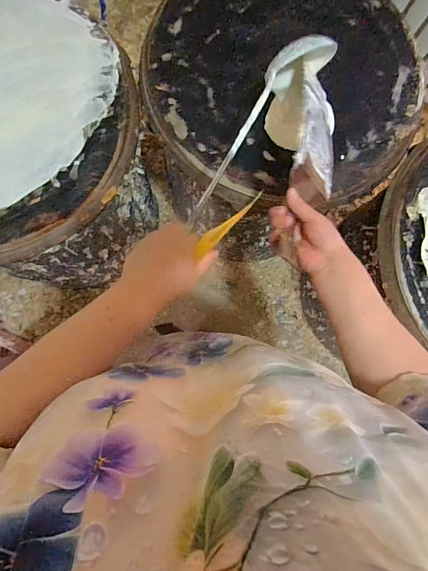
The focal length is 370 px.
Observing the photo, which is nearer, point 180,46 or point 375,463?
point 375,463

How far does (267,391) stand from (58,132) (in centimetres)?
64.2

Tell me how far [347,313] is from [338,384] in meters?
0.166

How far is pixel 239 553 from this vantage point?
0.575ft

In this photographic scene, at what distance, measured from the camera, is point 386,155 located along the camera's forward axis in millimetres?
720

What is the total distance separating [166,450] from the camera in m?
0.236

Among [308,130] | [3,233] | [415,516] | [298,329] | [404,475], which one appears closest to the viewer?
[415,516]

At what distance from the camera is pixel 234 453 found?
0.221m

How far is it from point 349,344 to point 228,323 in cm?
97.1

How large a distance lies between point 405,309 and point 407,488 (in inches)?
21.18

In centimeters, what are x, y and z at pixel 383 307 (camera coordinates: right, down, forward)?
(21.0, 2.7, 44.6)

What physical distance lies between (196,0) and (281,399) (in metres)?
0.797

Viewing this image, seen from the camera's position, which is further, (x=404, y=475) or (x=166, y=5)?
(x=166, y=5)

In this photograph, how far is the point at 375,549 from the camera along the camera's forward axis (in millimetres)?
170

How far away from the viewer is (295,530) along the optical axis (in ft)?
0.601

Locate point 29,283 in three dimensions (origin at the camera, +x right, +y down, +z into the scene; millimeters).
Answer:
(-649, -8, 1321)

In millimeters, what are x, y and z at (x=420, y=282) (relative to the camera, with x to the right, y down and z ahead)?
(381, -6, 658)

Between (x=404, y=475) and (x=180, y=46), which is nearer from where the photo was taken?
(x=404, y=475)

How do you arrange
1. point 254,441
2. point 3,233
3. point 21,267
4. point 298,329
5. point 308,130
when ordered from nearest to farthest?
1. point 254,441
2. point 308,130
3. point 3,233
4. point 21,267
5. point 298,329

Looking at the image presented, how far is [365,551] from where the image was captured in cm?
17.0

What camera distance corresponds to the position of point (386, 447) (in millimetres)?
225

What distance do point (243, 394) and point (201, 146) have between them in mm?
548

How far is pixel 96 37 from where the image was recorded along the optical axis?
2.288 ft
